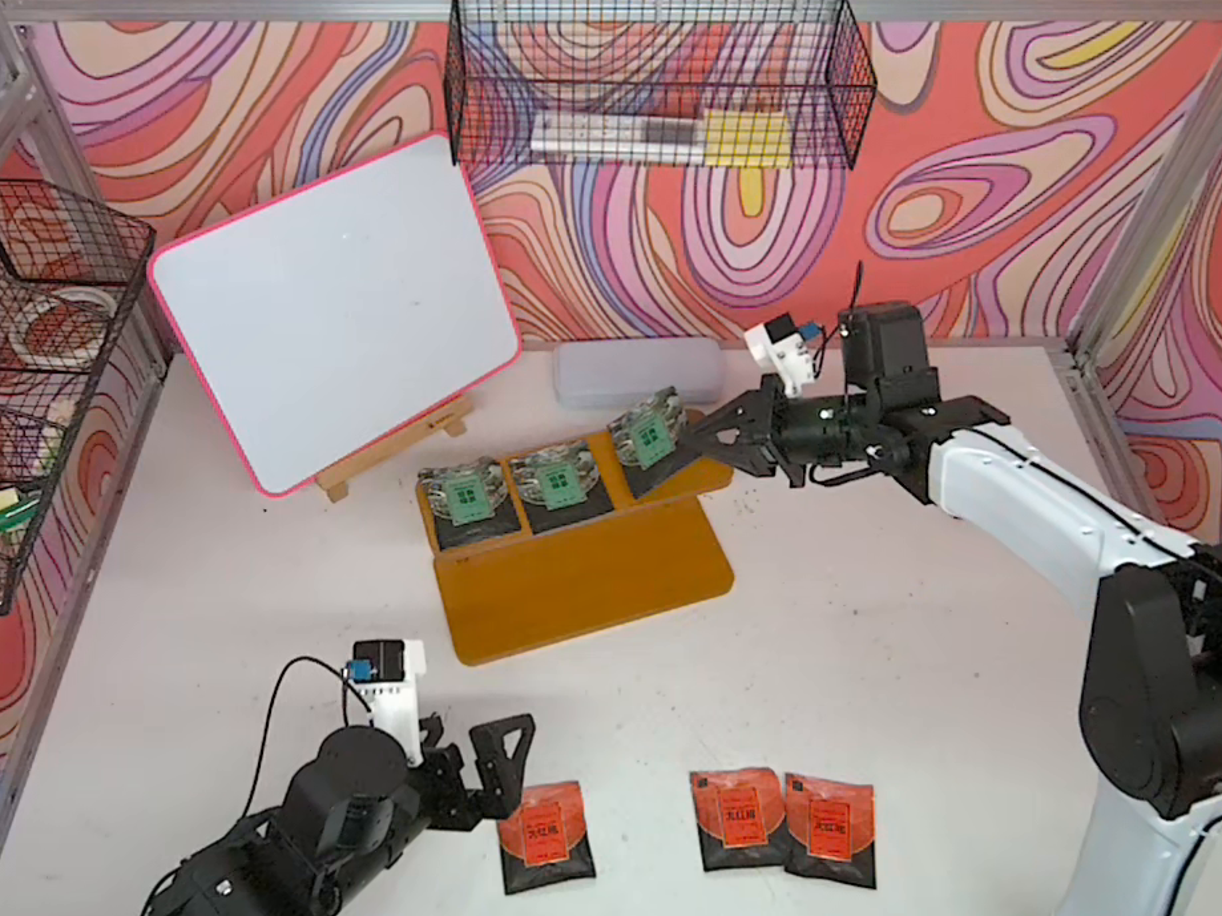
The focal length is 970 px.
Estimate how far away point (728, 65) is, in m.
0.984
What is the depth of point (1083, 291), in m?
1.209
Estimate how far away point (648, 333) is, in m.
1.249
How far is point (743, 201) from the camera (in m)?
1.117
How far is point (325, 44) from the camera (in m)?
0.963
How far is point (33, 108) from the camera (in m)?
0.961
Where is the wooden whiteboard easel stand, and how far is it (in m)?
(450, 419), 1.100 m
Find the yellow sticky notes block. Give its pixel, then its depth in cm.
(765, 133), 92.9 cm
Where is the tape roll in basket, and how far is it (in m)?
(99, 301), 0.892 m
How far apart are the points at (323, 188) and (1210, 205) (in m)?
0.921
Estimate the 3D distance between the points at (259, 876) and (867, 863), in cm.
50.9
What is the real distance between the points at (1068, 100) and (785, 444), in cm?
53.6
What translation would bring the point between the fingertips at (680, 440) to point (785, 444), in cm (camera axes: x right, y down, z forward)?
8.0, 0.3, -7.0
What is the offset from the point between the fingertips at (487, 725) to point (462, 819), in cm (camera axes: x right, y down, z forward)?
-0.9, 3.8, -10.1
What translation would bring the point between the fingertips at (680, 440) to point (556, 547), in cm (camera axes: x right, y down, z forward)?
-11.2, 9.7, 1.0
